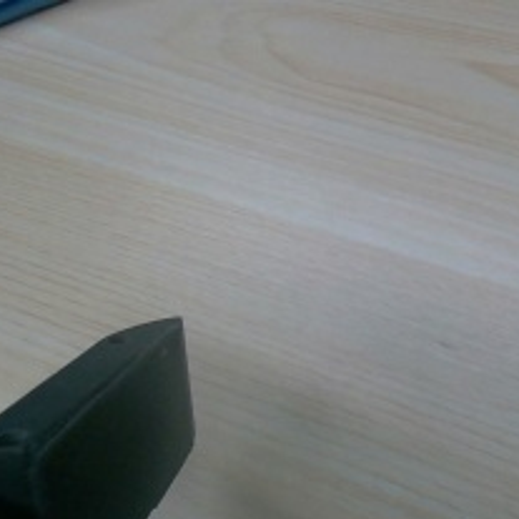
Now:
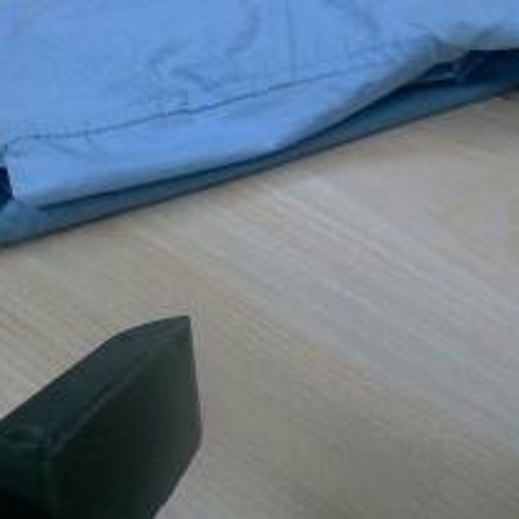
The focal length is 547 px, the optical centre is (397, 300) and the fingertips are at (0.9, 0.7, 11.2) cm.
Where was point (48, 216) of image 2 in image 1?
out of view
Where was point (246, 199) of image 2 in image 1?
out of view
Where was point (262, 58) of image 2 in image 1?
out of view
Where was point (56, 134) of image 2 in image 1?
out of view
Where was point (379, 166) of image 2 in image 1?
[108, 11]
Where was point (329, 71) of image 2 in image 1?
out of view
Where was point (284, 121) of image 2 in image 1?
out of view
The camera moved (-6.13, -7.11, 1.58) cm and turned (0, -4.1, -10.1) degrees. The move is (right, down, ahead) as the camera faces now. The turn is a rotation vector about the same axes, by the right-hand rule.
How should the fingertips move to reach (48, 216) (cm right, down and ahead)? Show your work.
Same point in image 1: out of view, so can't triangulate
Estimated depth ≈ 16.1 cm
Right of the camera = (x - centre x) × depth / focal length = (48 - 397) × 16.1 / 547 = -10.3 cm
Down from the camera = (y - centre y) × depth / focal length = (216 - 300) × 16.1 / 547 = -2.5 cm
Offset = (right, down, depth) - fingertips = (-10.3, -2.5, 16.1) - (0.9, 0.7, 11.2) = (-11.2, -3.2, 4.9) cm
Between the fingers? no
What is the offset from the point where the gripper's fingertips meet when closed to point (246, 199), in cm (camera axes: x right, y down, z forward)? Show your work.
Same point in image 1: out of view, so can't triangulate
Estimated depth ≈ 17.0 cm
Right of the camera = (x - centre x) × depth / focal length = (246 - 397) × 17.0 / 547 = -4.7 cm
Down from the camera = (y - centre y) × depth / focal length = (199 - 300) × 17.0 / 547 = -3.1 cm
Offset = (right, down, depth) - fingertips = (-4.7, -3.1, 17.0) - (0.9, 0.7, 11.2) = (-5.6, -3.8, 5.8) cm
Between the fingers? no
